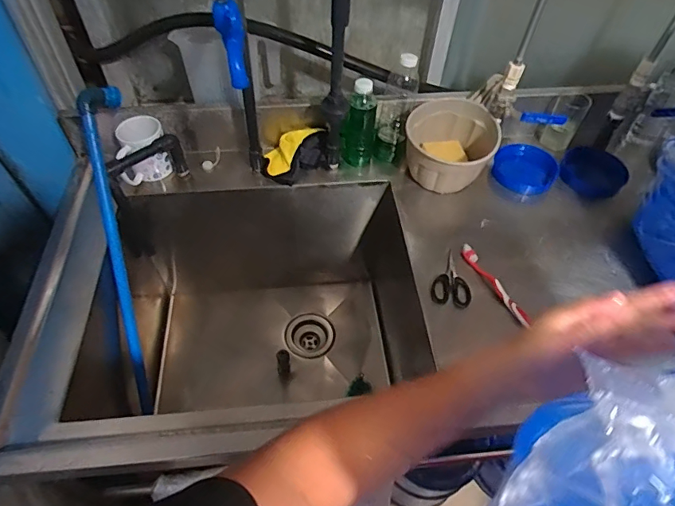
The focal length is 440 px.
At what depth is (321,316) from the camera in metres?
1.107

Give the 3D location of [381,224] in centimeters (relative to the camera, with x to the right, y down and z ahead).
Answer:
(11.2, -7.2, 113.7)

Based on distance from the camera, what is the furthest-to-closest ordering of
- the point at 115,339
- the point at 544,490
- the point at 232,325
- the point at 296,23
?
the point at 232,325
the point at 296,23
the point at 115,339
the point at 544,490

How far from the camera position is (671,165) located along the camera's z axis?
70.3cm

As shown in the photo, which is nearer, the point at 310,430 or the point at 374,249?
the point at 310,430

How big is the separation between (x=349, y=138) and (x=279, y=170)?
153 millimetres

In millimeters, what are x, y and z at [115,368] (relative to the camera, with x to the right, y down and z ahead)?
(-395, 206, 783)

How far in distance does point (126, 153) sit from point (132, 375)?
41.6cm

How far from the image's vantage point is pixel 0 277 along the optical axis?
2.814ft

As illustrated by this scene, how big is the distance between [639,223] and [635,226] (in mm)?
17

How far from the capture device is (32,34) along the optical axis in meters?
0.768

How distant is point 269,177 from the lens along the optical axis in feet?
2.914

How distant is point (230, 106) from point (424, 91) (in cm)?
38.3

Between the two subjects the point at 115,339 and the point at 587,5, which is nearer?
the point at 115,339

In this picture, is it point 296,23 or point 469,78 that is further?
point 469,78

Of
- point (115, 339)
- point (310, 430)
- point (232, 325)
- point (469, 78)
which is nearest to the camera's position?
point (310, 430)

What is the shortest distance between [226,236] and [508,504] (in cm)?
90.5

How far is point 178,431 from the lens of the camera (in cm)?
58.6

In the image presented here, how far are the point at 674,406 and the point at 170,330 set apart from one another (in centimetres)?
105.8

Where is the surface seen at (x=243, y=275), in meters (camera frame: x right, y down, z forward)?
(-0.246, 0.059, 1.152)

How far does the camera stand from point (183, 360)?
1.089 metres

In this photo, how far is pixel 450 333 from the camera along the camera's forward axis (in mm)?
690

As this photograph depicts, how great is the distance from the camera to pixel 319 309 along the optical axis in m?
1.167
